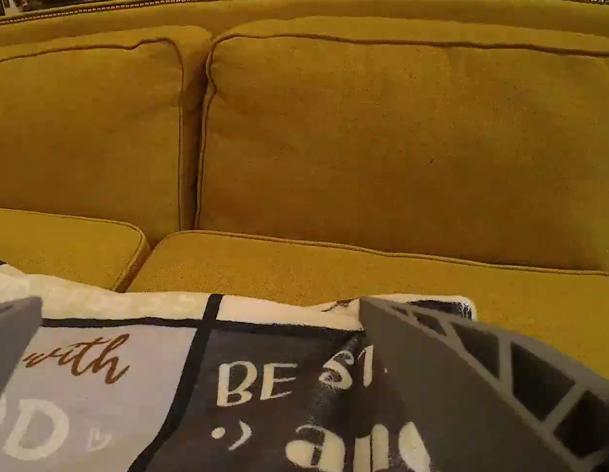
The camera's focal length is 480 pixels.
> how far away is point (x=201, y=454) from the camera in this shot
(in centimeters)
I'd estimate 28.1 cm.
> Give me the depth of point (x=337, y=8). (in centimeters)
Depth: 76.6 cm.
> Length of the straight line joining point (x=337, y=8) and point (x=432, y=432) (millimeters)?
Roughly 791 mm in a straight line.
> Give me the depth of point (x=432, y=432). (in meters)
0.090 m or so.
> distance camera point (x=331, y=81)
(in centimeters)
Approximately 61.5 cm.
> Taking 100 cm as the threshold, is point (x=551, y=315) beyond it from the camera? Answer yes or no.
no
